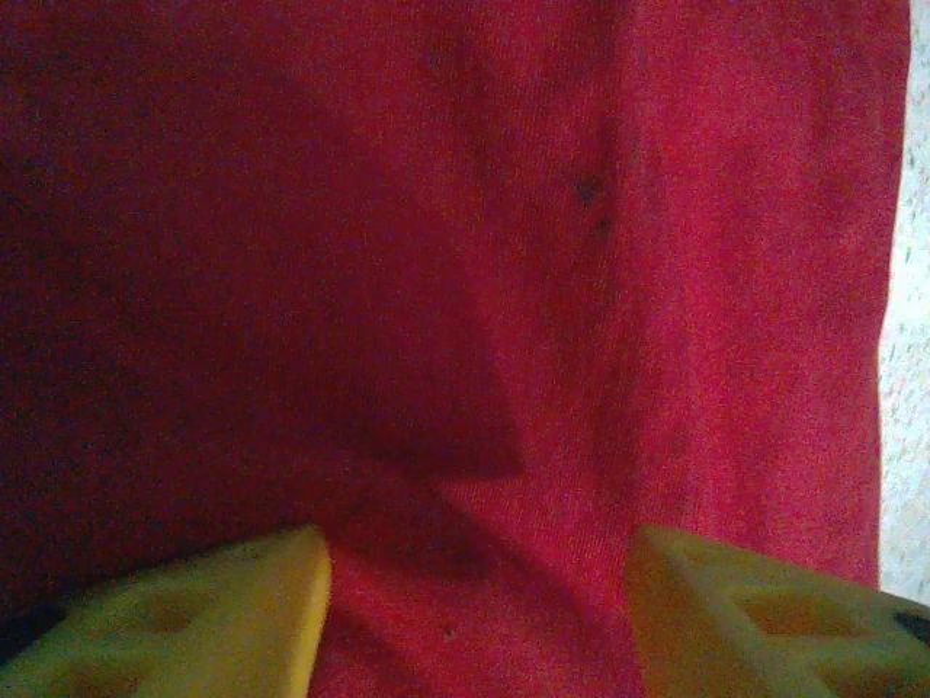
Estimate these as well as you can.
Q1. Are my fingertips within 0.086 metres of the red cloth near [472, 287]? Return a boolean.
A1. True

